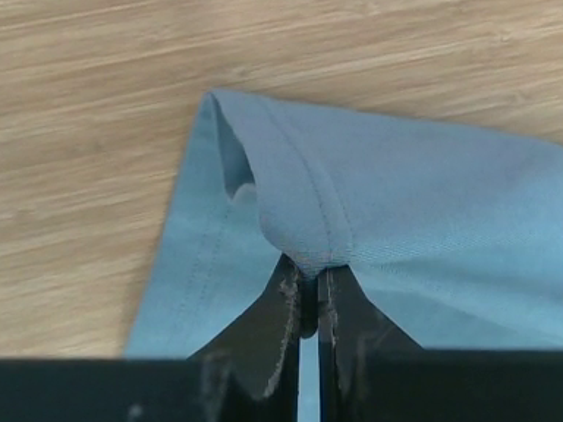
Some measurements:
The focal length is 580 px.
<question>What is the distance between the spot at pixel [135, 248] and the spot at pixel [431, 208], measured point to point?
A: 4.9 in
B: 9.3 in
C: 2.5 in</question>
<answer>A</answer>
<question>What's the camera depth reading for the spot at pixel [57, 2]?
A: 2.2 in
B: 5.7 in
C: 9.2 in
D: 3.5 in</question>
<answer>C</answer>
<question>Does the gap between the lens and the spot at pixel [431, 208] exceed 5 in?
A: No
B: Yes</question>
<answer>B</answer>
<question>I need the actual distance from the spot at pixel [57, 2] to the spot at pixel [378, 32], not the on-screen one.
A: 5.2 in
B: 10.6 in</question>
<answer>A</answer>
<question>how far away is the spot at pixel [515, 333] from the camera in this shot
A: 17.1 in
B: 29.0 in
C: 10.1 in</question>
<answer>C</answer>
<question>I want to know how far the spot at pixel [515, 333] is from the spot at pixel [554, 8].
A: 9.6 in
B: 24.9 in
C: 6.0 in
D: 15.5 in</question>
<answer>C</answer>
